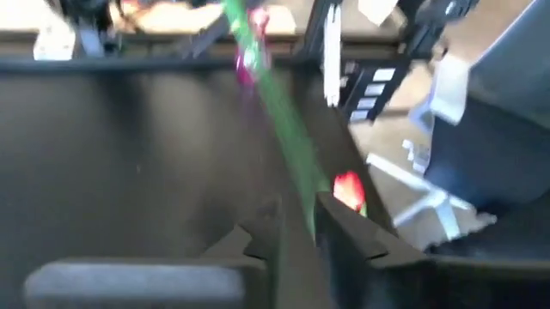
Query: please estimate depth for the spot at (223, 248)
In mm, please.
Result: 62 mm
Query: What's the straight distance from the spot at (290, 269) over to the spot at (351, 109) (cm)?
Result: 44.7 cm
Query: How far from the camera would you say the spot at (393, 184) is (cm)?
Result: 128.5 cm
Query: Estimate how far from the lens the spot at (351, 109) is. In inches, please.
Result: 25.9 in
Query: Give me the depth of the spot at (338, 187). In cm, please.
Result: 37.6 cm
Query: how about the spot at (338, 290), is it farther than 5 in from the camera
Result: No
